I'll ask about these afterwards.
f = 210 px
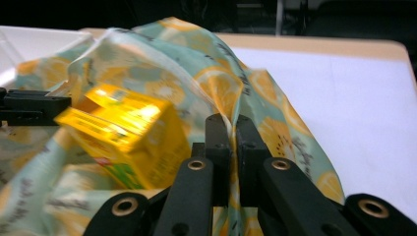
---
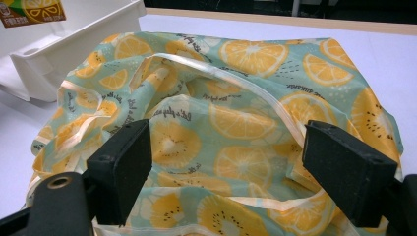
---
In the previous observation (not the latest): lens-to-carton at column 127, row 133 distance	103mm
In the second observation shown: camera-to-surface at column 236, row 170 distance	179mm
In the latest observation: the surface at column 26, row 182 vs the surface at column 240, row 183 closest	the surface at column 240, row 183
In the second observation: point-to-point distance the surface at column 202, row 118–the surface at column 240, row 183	52mm
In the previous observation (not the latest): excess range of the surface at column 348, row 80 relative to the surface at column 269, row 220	203mm
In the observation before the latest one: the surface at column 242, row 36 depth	424mm
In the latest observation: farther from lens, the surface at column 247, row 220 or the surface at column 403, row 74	the surface at column 403, row 74
